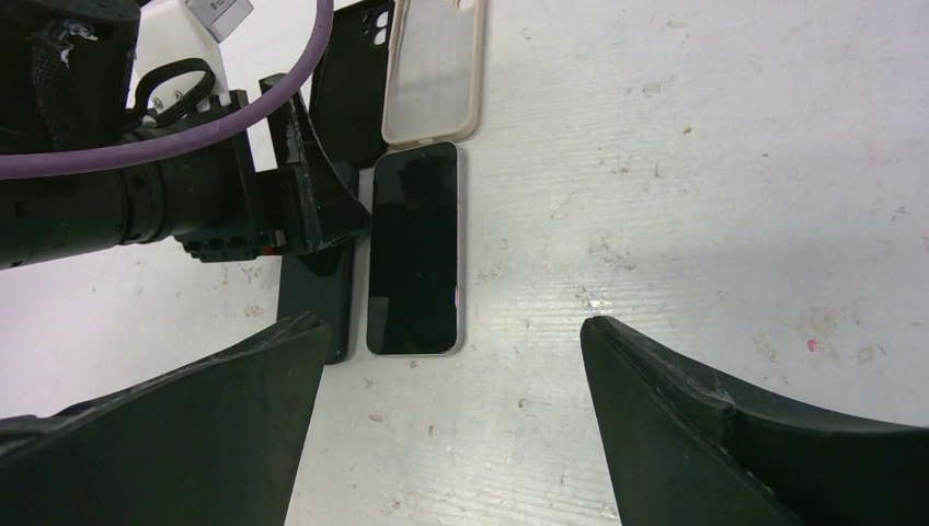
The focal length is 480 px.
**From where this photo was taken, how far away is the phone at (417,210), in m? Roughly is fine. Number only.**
0.33

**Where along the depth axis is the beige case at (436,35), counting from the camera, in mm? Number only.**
368

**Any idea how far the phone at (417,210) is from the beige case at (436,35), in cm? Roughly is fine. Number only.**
15

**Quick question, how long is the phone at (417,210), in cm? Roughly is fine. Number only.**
15

